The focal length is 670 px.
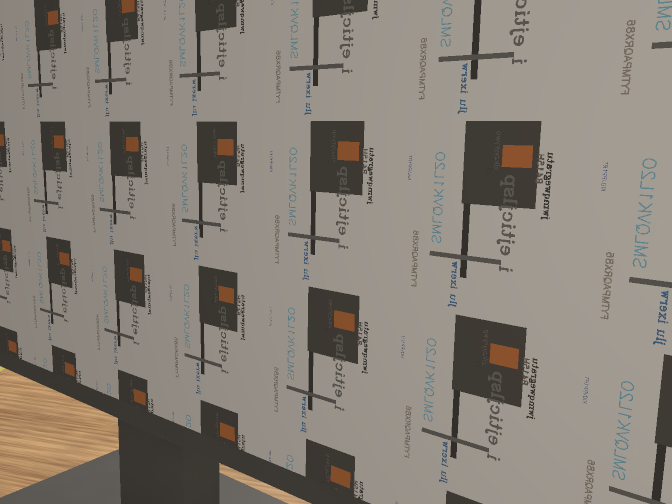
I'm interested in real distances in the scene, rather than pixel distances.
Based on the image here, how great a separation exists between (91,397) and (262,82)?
21.0cm

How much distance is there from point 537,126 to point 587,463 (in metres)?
0.10

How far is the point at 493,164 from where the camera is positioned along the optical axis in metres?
0.21

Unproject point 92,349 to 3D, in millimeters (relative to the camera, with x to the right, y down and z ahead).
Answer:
(-133, 53, 362)

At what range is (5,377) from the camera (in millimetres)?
634

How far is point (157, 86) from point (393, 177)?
0.434 feet

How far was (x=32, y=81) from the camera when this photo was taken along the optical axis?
366 millimetres

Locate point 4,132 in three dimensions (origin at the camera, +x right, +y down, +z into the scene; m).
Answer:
(-0.195, -0.070, 0.390)

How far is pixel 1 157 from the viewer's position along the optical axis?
1.300 feet

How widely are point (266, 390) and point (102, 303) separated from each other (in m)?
0.12

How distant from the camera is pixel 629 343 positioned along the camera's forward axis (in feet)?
0.64

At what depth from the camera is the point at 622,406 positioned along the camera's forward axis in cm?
19.7

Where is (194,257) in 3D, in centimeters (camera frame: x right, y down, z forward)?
(-6.4, 0.2, 30.3)

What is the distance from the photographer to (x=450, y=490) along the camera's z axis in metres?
0.24

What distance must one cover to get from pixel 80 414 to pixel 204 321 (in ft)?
1.02

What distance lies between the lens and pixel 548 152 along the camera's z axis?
0.20m

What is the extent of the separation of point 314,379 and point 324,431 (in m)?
0.02

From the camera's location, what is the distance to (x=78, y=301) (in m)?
0.36
